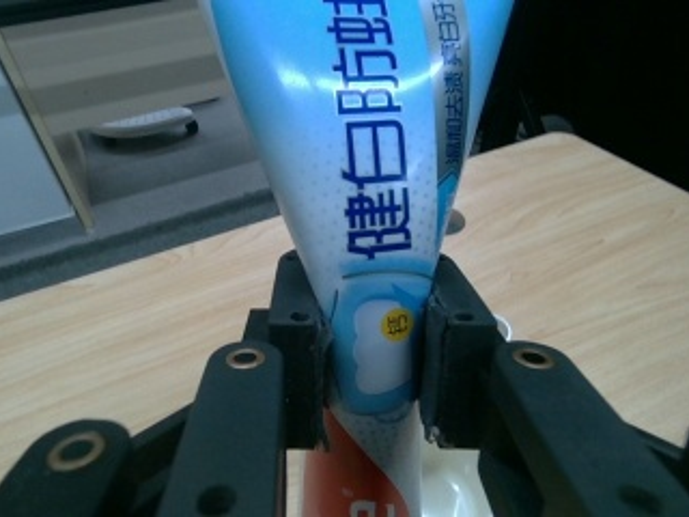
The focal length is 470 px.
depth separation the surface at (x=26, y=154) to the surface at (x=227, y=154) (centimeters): 54.0
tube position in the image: (x=364, y=203)
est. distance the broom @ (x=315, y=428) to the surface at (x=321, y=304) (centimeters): no broom in view
